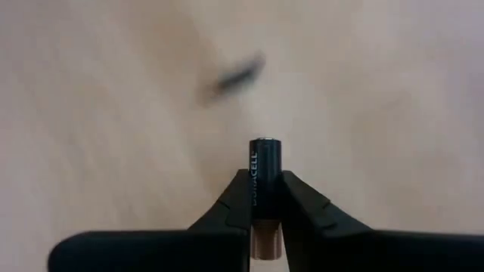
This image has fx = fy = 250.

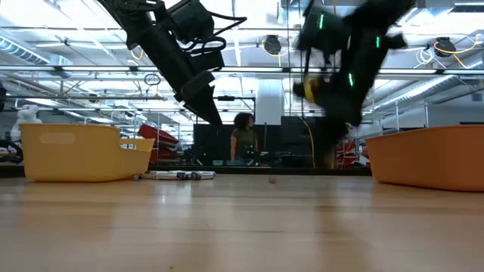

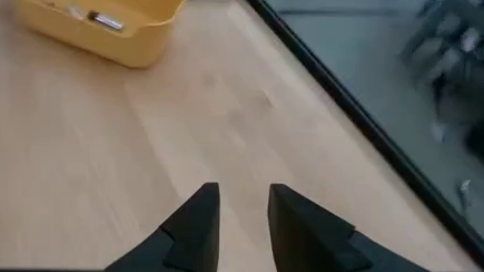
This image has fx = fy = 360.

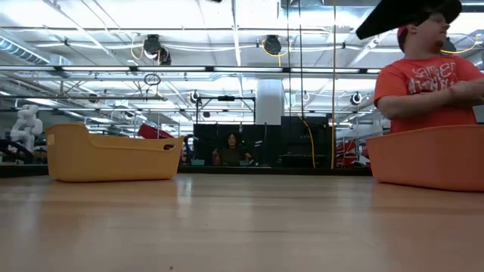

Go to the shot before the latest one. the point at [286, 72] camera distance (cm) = 54.5
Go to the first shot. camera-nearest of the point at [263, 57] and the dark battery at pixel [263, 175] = dark battery at pixel [263, 175]
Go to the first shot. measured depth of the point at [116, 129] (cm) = 14.8
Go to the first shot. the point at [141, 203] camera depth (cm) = 14.4
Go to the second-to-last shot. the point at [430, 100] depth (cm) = 234.9
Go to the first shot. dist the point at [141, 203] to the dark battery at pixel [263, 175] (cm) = 8.7
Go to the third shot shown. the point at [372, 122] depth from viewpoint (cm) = 51.3
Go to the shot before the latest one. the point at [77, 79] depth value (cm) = 39.0
